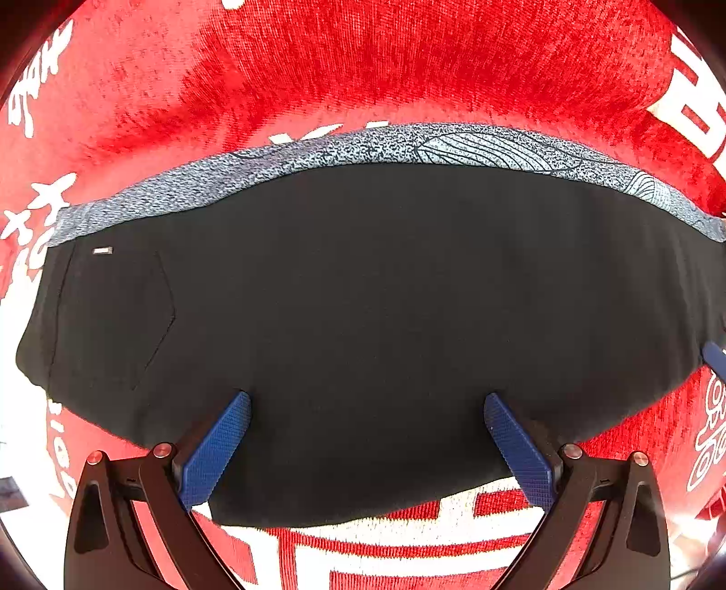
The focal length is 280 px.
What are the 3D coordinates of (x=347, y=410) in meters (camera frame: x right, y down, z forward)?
(-0.008, 0.044, 0.116)

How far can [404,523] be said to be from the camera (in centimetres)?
10.4

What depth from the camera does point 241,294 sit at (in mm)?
137

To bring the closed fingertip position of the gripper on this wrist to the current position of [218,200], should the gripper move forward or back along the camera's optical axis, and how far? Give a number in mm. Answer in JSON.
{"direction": "forward", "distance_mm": 27}

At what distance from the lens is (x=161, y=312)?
144mm

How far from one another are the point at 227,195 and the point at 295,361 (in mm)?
118

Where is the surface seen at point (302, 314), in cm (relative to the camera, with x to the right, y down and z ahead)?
(-3.0, 0.2, 12.9)

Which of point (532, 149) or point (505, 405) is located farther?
point (532, 149)

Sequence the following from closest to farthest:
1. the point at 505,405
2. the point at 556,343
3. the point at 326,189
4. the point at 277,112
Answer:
1. the point at 505,405
2. the point at 556,343
3. the point at 326,189
4. the point at 277,112

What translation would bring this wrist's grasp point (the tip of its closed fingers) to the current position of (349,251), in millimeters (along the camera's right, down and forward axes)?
(-8, -63, 4)

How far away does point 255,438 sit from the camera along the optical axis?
0.116 metres

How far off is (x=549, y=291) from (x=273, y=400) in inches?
5.75

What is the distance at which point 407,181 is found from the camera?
138 millimetres

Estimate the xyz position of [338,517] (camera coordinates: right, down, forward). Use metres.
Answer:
(-0.013, 0.098, 0.105)

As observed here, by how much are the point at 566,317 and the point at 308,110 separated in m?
0.235

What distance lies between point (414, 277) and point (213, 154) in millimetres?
220

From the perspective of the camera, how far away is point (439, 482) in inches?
4.16

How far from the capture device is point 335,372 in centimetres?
12.1

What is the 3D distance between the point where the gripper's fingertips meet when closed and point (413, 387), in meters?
0.025

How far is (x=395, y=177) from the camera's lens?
0.139 meters

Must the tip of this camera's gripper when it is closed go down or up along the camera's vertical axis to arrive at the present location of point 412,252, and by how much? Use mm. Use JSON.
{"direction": "up", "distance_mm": 62}

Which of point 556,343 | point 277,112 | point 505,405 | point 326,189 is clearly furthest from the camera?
point 277,112

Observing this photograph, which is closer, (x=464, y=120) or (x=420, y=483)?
(x=420, y=483)

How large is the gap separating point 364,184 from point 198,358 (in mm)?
130

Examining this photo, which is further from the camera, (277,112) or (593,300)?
(277,112)

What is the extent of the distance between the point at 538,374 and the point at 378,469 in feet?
0.281

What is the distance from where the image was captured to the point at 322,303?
0.129 m
